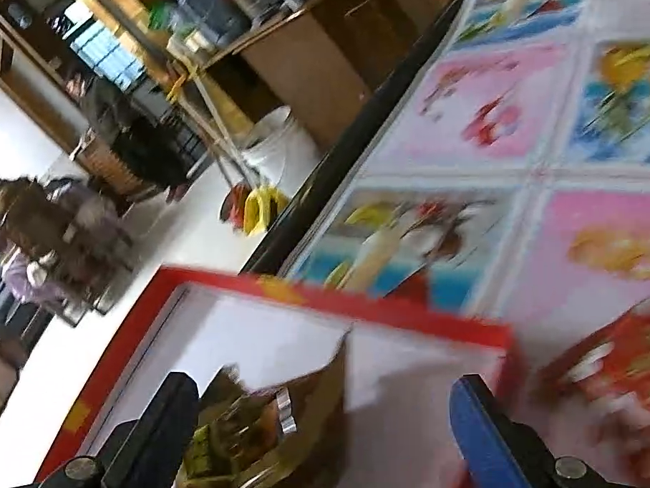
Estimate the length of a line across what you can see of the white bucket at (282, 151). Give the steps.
Physical span ≈ 26.0 cm
Opposite edges: (260, 174), (303, 129)
Span in the image = sqrt((303 - 260)^2 + (174 - 129)^2) = 62 px
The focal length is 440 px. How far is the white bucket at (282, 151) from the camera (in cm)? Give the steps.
Depth = focal length * physical span / span in the image = 440 * 26.0 / 62 = 184.5 cm
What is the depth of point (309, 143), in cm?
177.5
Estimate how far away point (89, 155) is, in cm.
380.4
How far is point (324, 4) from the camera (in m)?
1.172
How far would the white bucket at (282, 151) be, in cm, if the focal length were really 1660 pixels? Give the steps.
Depth = focal length * physical span / span in the image = 1660 * 26.0 / 62 = 696.1 cm
